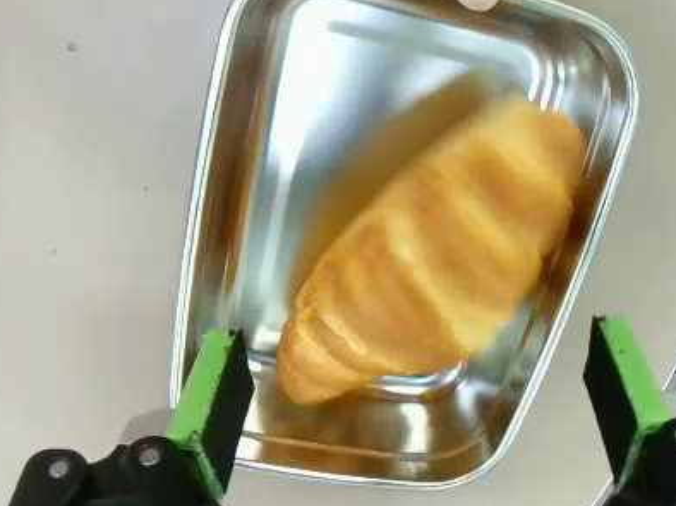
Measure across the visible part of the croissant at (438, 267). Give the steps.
Physical size: about 5.8 cm
Edge pixels: (369, 204), (503, 325)
Apparent size = sqrt((503 - 369)^2 + (325 - 204)^2) = 181 px
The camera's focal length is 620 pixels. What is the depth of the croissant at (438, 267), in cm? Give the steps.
Distance from the camera = focal length * physical size / apparent size = 620 * 5.8 / 181 = 19.9 cm
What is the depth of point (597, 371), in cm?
12.6
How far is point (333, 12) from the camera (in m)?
0.213
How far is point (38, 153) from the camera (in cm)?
22.0
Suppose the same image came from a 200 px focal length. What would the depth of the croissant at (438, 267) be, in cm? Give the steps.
Distance from the camera = focal length * physical size / apparent size = 200 * 5.8 / 181 = 6.4 cm
